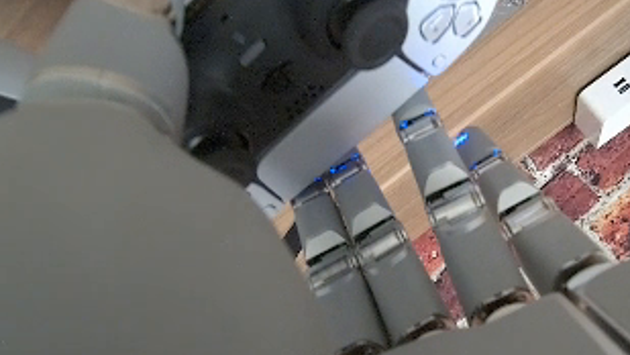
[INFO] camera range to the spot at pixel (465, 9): 11.3 centimetres
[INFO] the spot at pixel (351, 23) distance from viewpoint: 9.6 centimetres
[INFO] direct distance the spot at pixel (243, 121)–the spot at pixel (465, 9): 6.2 centimetres
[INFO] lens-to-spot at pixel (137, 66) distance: 8.2 centimetres
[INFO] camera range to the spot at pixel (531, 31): 35.3 centimetres
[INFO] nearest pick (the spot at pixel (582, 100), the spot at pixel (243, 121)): the spot at pixel (243, 121)
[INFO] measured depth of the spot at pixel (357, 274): 11.5 centimetres
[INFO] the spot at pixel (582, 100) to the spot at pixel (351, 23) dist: 47.2 centimetres
